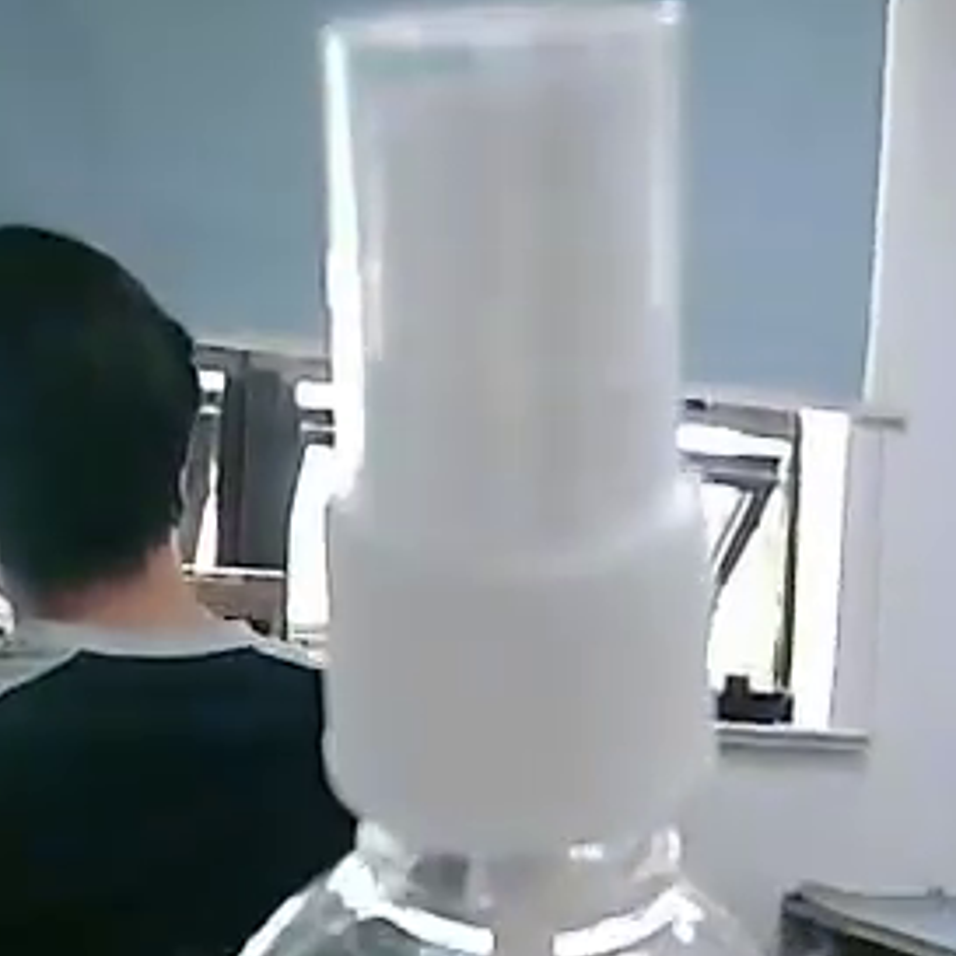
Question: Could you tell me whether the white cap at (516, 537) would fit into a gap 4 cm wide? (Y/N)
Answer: Y

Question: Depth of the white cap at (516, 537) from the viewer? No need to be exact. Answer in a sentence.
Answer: From the viewpoint of this photo, the white cap at (516, 537) is 9 cm away.

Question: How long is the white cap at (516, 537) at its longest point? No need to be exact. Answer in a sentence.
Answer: At full length, the white cap at (516, 537) measures close to 5 cm.

